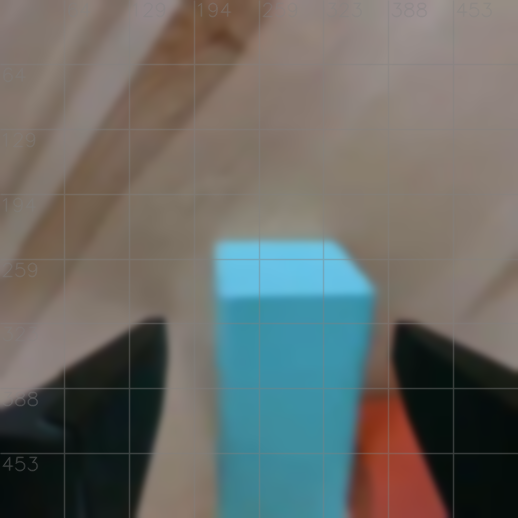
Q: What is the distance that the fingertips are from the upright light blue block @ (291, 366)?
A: 2.1 cm
